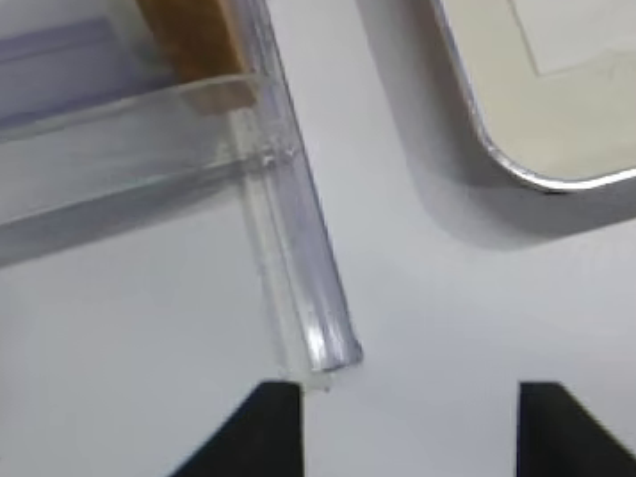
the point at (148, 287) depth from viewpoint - 28.9 centimeters
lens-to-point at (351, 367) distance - 27.6 centimeters
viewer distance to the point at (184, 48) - 23.8 centimeters
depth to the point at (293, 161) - 29.9 centimeters
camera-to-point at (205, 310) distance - 28.5 centimeters
